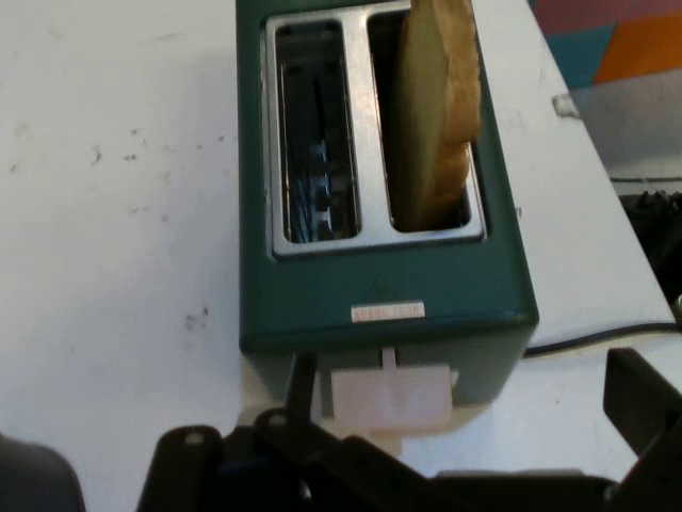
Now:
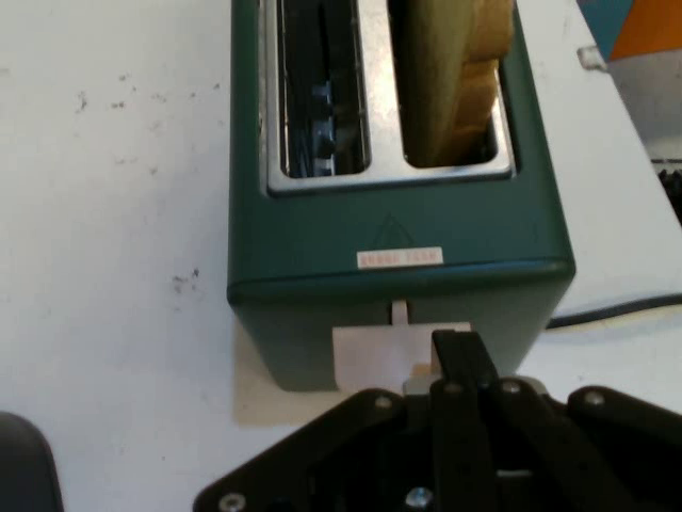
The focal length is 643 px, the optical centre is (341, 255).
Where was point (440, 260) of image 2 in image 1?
[422, 313]
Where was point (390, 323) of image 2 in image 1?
[381, 367]
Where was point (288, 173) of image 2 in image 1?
[290, 237]
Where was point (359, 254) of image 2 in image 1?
[353, 309]
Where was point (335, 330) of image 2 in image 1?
[333, 373]
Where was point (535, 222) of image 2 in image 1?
[503, 279]
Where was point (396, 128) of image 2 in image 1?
[384, 196]
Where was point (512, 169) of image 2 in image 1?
[483, 232]
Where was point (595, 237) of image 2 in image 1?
[568, 272]
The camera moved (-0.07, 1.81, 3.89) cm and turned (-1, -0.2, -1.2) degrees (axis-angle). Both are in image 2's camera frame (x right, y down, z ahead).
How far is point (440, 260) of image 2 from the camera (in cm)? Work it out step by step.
Same point in image 1: (422, 313)
Lens distortion: small
With the camera's turn undone = (422, 313) rotated by (1, 0.2, 1.2) degrees = (423, 303)
Parallax in y = 303 − 260 = 43 px
Pixels from centre = 303 − 255 = 48 px
Depth = (focal length × move down − pixels from centre × move ahead) ÷ parallax = (643 × 1.81 − 48 × 3.89) ÷ 43 = (1163.83 − 186.72) ÷ 43 = 977.11 ÷ 43 = 22.7 cm
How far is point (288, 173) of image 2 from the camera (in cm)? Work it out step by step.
Same point in image 1: (290, 237)
Lens distortion: small
With the camera's turn undone = (290, 237) rotated by (1, 0.2, 1.2) degrees = (293, 225)
Parallax in y = 225 − 173 = 52 px
Pixels from centre = 225 − 255 = -30 px
Depth = (focal length × move down − pixels from centre × move ahead) ÷ parallax = (643 × 1.81 − (-30) × 3.89) ÷ 52 = (1163.83 − (-116.7)) ÷ 52 = 1280.53 ÷ 52 = 24.6 cm
